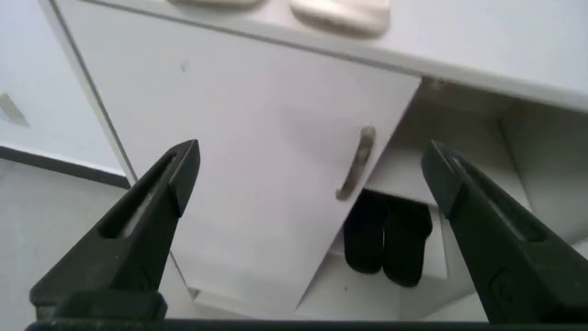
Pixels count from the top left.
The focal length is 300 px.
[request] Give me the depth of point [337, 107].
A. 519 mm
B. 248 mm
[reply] B
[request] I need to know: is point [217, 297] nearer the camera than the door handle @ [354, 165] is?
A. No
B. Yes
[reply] A
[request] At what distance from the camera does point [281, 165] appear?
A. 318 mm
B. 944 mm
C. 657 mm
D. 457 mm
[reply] A
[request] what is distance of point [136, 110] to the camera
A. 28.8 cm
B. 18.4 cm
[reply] A
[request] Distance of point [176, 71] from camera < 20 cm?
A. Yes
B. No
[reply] B
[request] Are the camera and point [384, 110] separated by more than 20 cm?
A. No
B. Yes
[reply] B
